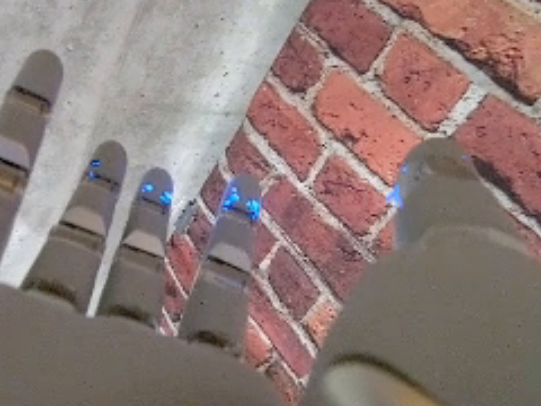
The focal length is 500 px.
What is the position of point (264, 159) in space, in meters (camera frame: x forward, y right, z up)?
(0.685, -0.013, 0.055)

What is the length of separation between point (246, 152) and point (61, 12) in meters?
0.30

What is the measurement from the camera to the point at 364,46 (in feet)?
1.92

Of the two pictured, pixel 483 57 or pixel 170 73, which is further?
pixel 170 73

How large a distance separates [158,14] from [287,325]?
405 mm

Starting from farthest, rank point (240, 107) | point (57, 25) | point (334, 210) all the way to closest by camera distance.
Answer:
1. point (240, 107)
2. point (334, 210)
3. point (57, 25)

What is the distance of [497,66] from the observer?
51.7 centimetres

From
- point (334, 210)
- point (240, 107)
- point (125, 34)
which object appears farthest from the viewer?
point (240, 107)

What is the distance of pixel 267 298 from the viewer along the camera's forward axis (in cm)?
71.1

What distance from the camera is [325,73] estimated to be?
2.020 ft

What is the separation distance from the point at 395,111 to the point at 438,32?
0.265 ft

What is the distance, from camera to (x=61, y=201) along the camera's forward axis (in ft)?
2.16

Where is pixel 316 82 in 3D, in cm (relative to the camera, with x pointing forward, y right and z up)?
(62.5, 5.0, 13.4)

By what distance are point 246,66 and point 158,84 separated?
15.4 cm

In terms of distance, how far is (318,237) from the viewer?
64.9 cm

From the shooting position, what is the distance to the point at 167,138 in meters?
0.73

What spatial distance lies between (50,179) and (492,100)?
1.648ft

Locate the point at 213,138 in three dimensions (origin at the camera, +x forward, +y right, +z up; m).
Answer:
(0.757, -0.092, 0.090)

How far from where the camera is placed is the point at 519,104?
51.1 cm

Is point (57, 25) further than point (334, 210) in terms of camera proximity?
No

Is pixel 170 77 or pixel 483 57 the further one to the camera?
pixel 170 77

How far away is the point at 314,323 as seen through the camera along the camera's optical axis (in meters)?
0.67

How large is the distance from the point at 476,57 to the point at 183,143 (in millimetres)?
409
